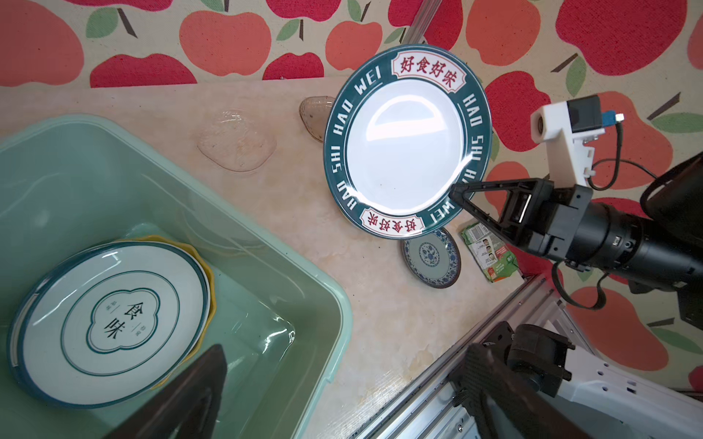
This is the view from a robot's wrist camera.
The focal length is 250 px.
Moving the plastic bin at pixel (91, 188) over to the lettered plate at pixel (408, 136) requires a horizontal shift in the frame to the right.
Gripper direction (vertical, image) to get closer to the lettered plate at pixel (408, 136): up.
